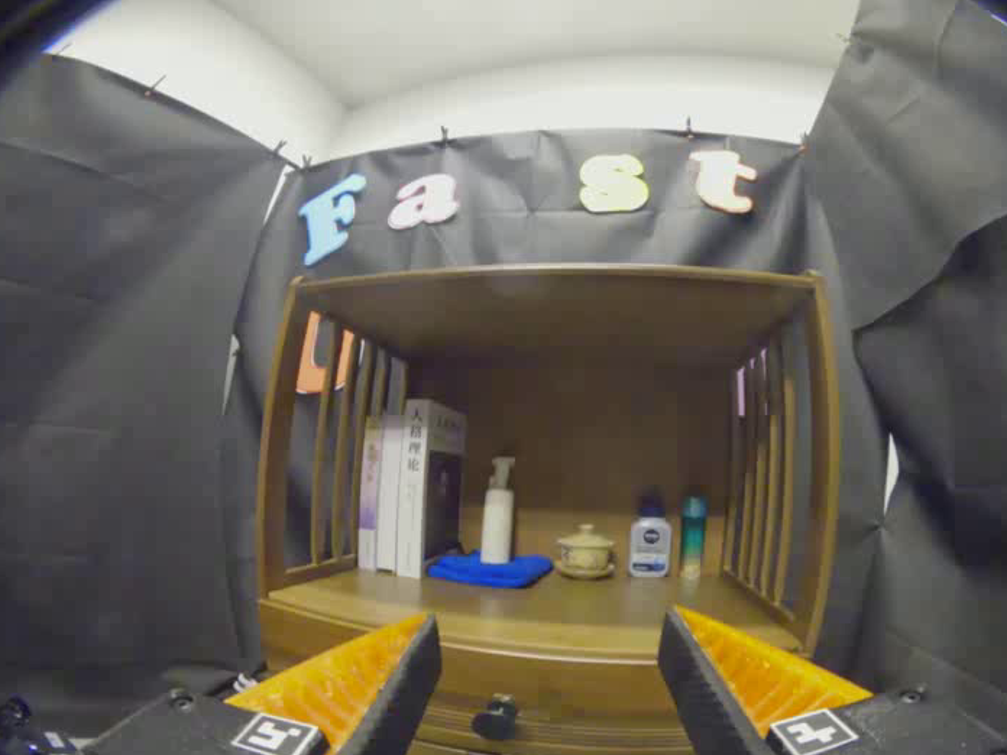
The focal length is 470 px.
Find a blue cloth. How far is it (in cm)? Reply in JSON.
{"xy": [510, 576], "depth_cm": 58.0}
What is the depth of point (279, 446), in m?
0.436
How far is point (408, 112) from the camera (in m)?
1.411
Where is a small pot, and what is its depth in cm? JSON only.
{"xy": [586, 554], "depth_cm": 63.0}
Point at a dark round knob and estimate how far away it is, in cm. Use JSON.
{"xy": [496, 718], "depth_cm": 32.7}
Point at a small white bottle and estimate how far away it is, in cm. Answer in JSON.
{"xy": [650, 537], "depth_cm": 65.8}
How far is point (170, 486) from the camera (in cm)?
89.0
